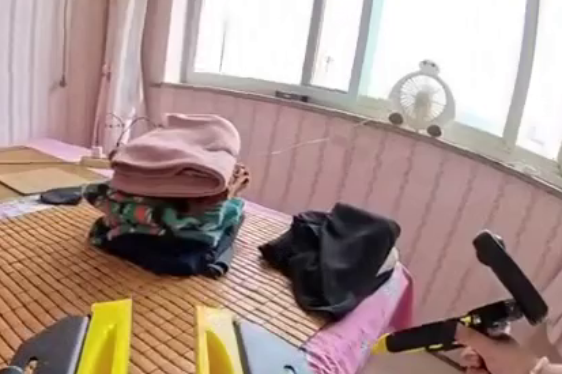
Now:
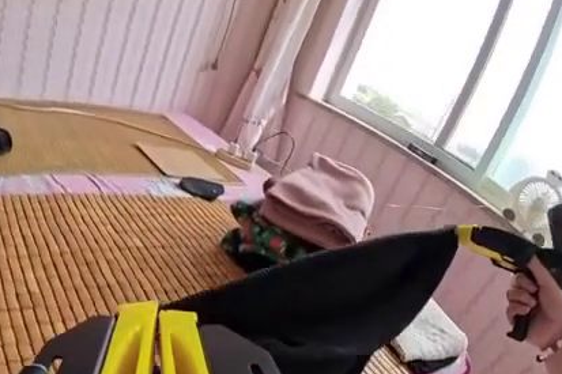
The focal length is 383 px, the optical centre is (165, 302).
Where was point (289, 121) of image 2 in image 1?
[151, 112]
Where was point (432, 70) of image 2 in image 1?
[276, 14]
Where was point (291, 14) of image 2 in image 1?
[124, 8]
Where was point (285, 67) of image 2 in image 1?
[132, 61]
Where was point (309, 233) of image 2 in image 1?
[171, 187]
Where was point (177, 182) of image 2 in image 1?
[37, 198]
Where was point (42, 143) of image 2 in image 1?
out of view
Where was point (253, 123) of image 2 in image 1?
[117, 125]
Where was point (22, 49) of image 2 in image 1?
out of view
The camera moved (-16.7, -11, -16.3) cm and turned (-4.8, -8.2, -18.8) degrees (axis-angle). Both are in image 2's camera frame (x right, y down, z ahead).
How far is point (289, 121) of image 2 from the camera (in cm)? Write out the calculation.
Same point in image 1: (151, 112)
Lens distortion: too large to triangulate
Estimated depth ≈ 250.4 cm
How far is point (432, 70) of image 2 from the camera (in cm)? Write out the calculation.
Same point in image 1: (276, 14)
Lens distortion: too large to triangulate
Estimated depth ≈ 175.0 cm
